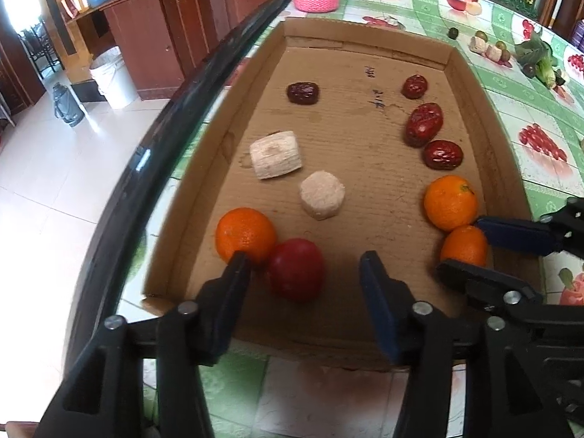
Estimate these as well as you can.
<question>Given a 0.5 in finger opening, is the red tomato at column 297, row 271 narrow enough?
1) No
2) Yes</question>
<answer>1) No</answer>
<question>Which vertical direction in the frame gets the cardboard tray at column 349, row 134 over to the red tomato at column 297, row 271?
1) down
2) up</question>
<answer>1) down</answer>
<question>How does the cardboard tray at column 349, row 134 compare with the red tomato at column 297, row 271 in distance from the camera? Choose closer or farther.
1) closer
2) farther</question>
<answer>2) farther</answer>
